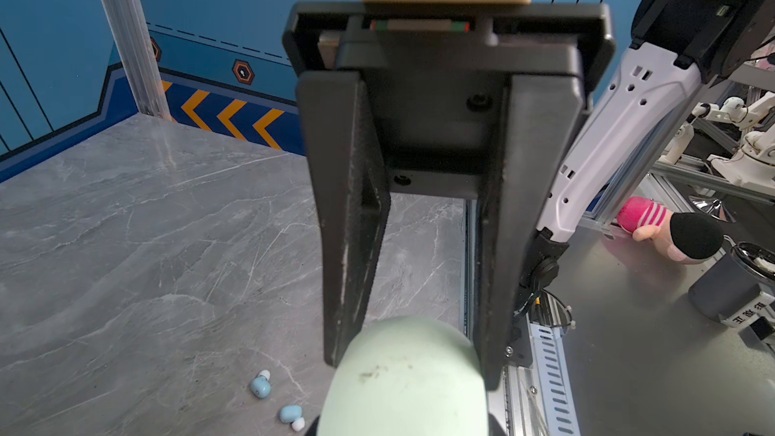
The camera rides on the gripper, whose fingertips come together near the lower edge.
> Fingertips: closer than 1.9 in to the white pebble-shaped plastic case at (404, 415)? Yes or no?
Yes.
